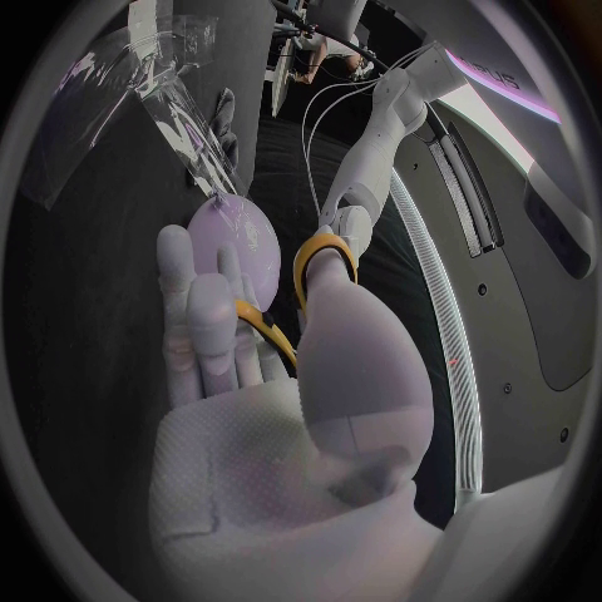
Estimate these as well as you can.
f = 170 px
Which one's nearer, the spot at pixel <439, 258> or the spot at pixel <292, 127>? Format: JSON
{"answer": "spot at pixel <439, 258>"}
The spot at pixel <430, 236> is how far from the camera, in meters? Roughly is fine. Format: JSON
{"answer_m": 1.3}
Give me the range from the camera to the spot at pixel <349, 124>. Use meters. Roughly is fine. Format: JSON
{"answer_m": 2.0}
